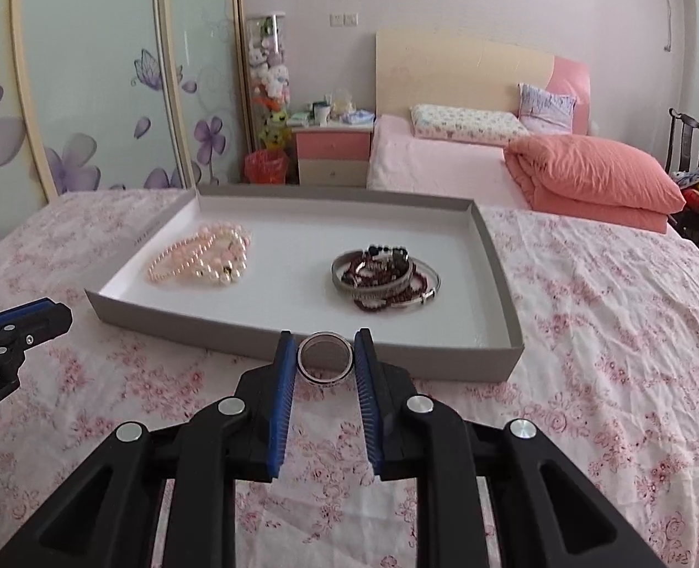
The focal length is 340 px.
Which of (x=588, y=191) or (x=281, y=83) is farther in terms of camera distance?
(x=281, y=83)

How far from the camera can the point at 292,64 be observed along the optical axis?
1.87 metres

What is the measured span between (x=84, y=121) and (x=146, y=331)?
43.96 inches

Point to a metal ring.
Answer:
(325,359)

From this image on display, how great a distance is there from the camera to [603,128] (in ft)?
5.92

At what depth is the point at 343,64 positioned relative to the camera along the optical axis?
1.85m

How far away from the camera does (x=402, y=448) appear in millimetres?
67

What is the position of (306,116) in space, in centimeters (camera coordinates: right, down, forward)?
(-25.1, -101.8, 188.6)

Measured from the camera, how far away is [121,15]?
2.547ft

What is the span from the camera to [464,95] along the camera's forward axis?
1.81 metres

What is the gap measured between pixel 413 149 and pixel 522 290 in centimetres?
136.5

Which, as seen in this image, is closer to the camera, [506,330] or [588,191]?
[506,330]

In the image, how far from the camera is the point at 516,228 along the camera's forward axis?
0.36 meters

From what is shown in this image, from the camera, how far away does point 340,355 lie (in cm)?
14.7

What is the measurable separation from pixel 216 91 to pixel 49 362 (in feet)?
6.34

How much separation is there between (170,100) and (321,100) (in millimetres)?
1065

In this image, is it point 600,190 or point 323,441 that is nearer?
point 323,441

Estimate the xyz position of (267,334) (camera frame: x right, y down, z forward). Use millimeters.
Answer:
(-49, 31, 200)
